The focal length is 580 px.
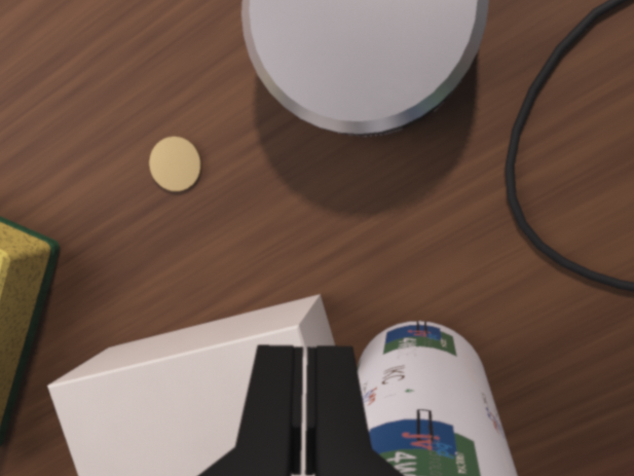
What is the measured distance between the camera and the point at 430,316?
0.794 feet

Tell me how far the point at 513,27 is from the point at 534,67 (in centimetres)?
1.7

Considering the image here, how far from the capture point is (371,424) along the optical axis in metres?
0.15

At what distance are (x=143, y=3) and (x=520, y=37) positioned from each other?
154mm

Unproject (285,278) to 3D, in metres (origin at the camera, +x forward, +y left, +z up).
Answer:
(0.250, 0.014, -0.017)

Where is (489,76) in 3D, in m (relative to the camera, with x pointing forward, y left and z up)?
(0.226, -0.067, 0.062)

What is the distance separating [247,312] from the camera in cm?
25.6

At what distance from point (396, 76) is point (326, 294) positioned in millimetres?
97

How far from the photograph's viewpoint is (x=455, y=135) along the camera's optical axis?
0.23 metres

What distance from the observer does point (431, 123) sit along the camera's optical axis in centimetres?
23.2

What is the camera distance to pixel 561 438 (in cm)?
24.0

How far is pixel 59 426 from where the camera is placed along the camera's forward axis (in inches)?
11.02

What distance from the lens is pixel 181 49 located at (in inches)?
9.63

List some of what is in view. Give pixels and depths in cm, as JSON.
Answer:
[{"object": "can", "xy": [363, 55], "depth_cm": 19.8}, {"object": "coin", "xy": [176, 163], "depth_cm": 25.0}, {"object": "box", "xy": [175, 396], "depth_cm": 21.4}]

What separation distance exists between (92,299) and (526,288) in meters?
0.19
